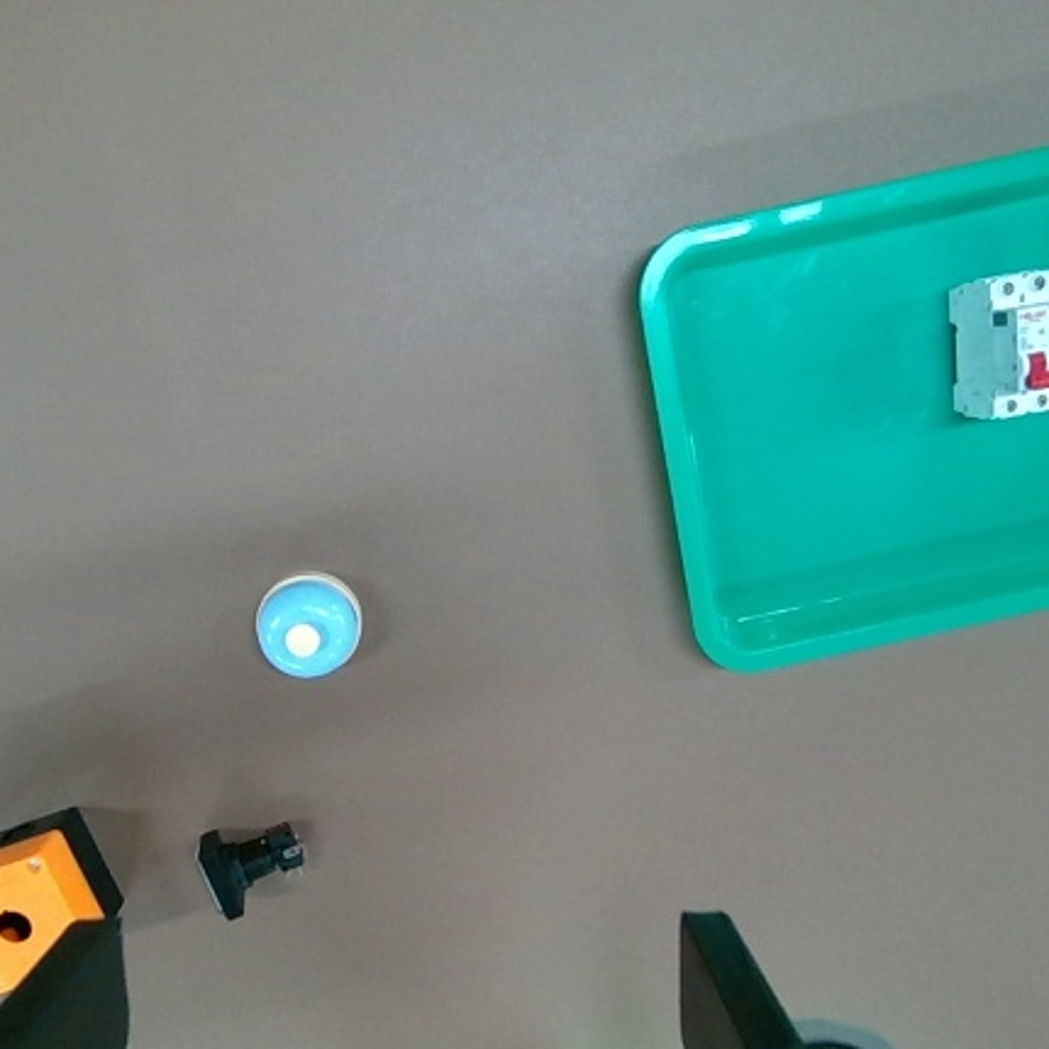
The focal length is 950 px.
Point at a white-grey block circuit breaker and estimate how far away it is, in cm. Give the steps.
Position in the image: (1020, 335)
Edges: (1010, 275), (1024, 413)
Apparent span = √((1024 - 1010)² + (413 - 275)²) = 139 px
True span ≈ 7.6 cm
Distance = focal length · true span / apparent span = 950 · 7.6 / 139 = 51.9 cm
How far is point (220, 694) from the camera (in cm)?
59.9
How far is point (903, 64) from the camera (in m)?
0.52
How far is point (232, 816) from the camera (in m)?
0.62
